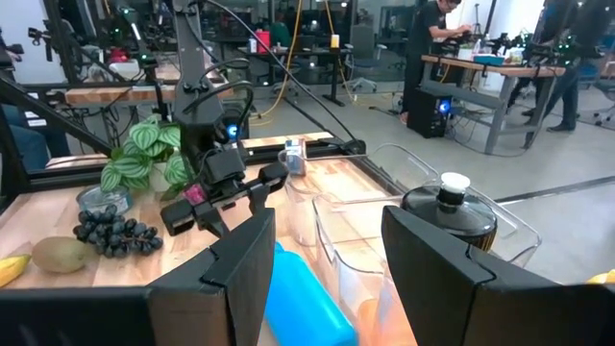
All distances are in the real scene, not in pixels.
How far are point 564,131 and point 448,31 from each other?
2264 mm

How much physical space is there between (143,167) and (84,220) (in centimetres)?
13.7

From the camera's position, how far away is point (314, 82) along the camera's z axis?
16.579 ft

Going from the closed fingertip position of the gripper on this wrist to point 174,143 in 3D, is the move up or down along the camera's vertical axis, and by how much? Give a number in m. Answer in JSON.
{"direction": "up", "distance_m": 0.074}

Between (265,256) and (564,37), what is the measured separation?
4040 mm

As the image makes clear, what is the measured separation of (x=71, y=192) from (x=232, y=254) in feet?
2.372

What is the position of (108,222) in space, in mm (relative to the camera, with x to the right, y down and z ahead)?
(-296, 74, 466)

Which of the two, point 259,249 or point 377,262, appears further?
point 377,262

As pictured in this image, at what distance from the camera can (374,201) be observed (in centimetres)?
63.8

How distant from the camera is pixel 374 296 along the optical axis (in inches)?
12.24

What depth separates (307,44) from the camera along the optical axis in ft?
14.706

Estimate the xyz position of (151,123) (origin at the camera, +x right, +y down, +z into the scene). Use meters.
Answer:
(-0.298, -0.095, 0.602)

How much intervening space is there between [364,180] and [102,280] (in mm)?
528

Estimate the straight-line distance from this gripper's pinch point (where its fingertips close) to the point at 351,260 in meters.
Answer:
0.393

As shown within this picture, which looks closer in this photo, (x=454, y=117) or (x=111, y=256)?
(x=111, y=256)

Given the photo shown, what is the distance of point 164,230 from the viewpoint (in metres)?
0.532

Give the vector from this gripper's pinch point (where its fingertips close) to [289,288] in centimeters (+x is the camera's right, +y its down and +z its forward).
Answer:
(-2.8, 10.7, 23.0)

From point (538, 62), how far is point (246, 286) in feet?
12.174

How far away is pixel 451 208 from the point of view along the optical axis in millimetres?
217

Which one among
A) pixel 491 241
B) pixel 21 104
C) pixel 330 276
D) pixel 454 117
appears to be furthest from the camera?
pixel 454 117

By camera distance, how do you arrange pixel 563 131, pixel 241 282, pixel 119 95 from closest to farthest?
pixel 241 282 → pixel 119 95 → pixel 563 131

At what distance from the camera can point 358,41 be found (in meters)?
4.595

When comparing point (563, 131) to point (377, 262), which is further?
point (563, 131)

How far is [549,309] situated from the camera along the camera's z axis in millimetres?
44

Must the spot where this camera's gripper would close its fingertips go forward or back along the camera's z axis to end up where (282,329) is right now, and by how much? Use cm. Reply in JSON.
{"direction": "forward", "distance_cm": 20.9}

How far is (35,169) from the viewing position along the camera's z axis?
66.6cm

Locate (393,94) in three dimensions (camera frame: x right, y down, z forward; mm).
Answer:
(1450, -1295, 5185)
